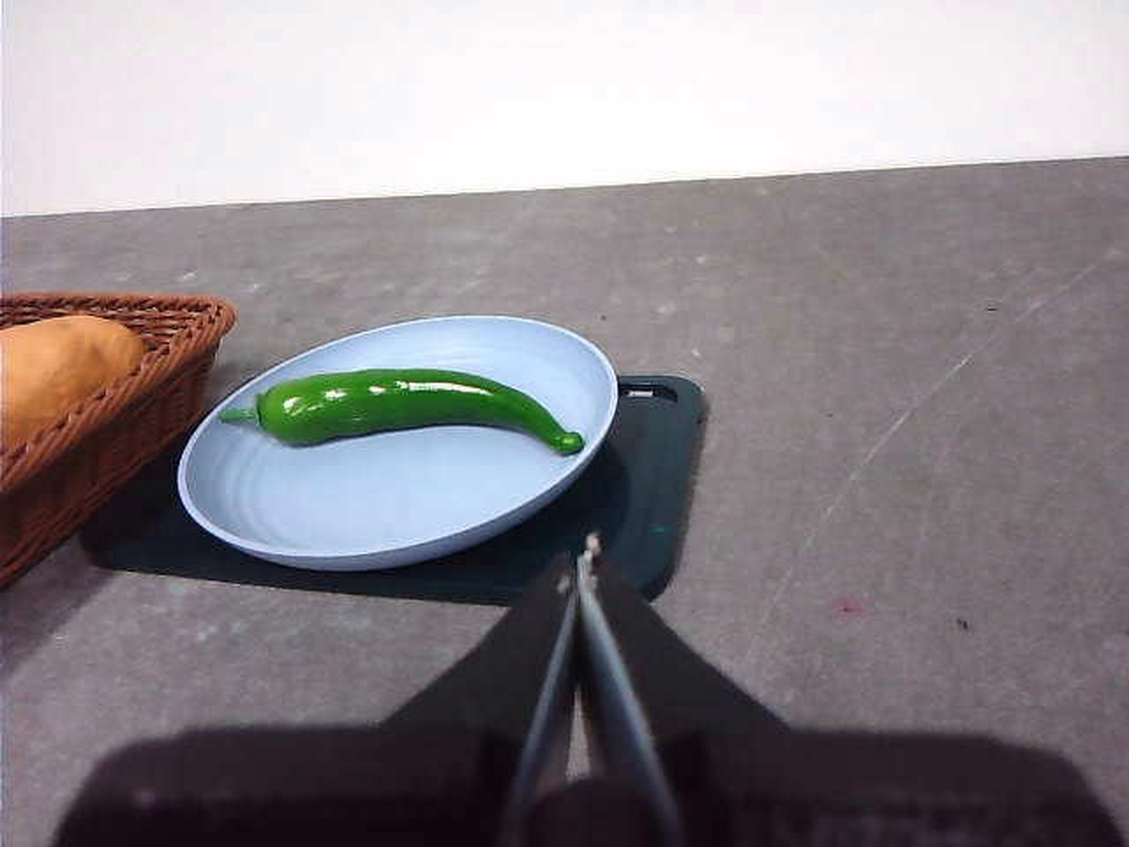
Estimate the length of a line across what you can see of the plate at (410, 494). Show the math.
True size ≈ 18.9 cm
Edges: (182, 499), (617, 390)
Apparent size = √((617 - 182)² + (499 - 390)²) = 448 px
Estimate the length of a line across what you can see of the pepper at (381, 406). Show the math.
True size ≈ 14.3 cm
Edges: (255, 402), (549, 413)
Apparent size = √((549 - 255)² + (413 - 402)²) = 294 px
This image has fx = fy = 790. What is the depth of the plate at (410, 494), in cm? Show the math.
Depth = focal length · true size / apparent size = 790 · 18.9 / 448 = 33.3 cm
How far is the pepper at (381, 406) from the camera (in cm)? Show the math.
Depth = focal length · true size / apparent size = 790 · 14.3 / 294 = 38.4 cm
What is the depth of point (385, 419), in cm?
39.0
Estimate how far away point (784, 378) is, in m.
0.411
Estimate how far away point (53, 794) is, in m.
0.251
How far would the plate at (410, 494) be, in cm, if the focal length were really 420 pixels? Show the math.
Depth = focal length · true size / apparent size = 420 · 18.9 / 448 = 17.7 cm
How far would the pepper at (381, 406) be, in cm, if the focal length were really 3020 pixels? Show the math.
Depth = focal length · true size / apparent size = 3020 · 14.3 / 294 = 146.9 cm
